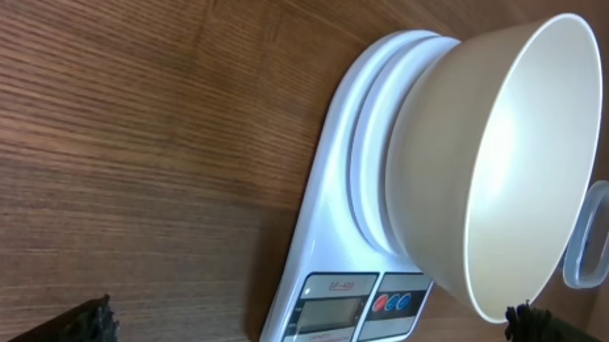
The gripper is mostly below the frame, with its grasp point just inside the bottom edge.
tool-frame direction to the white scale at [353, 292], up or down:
down
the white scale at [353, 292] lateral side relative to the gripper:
right
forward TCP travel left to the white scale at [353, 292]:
14.2 centimetres
